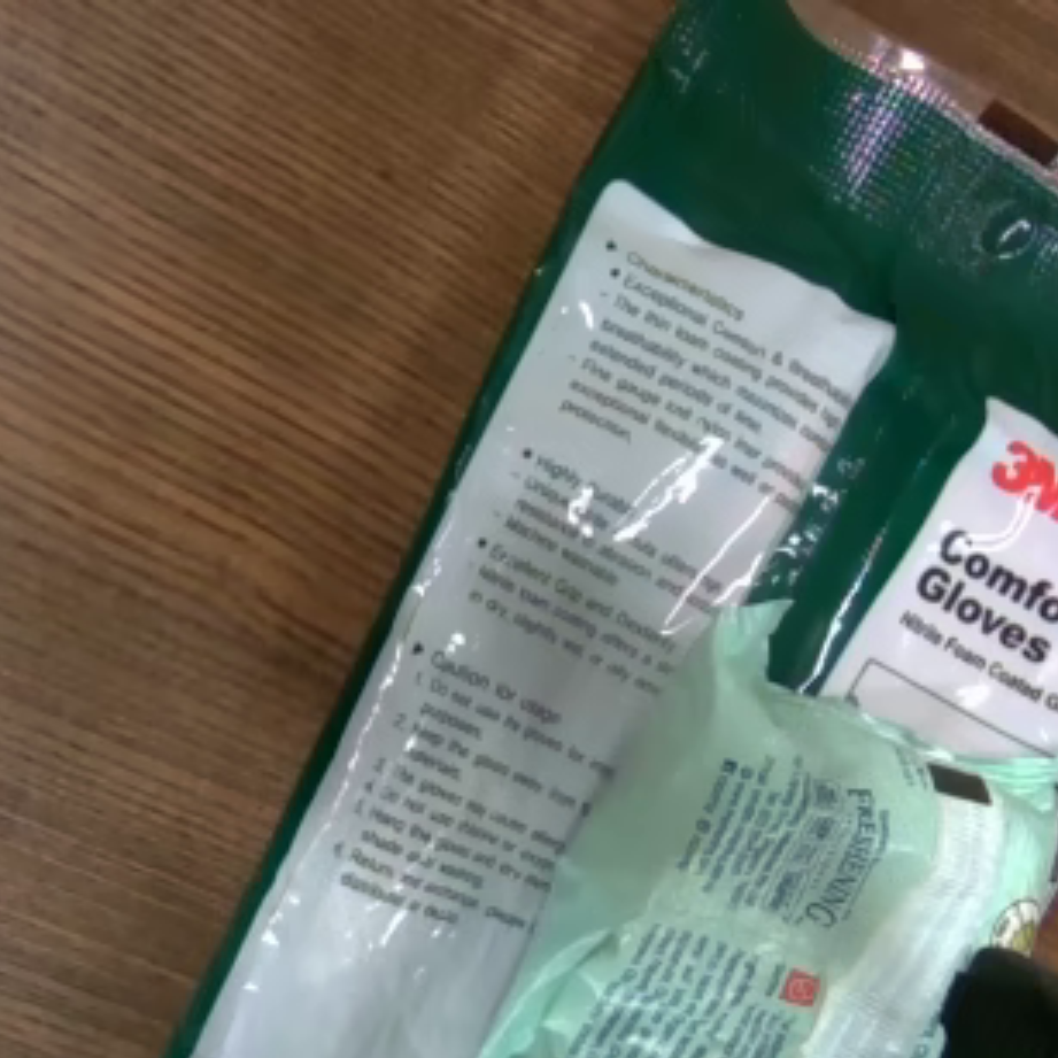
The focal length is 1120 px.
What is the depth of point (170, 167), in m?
0.170
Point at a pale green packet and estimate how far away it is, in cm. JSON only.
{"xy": [804, 859], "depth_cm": 15.1}
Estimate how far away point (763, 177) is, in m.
0.178
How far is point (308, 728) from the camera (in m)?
0.181
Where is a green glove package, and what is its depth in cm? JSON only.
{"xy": [897, 394], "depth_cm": 18.0}
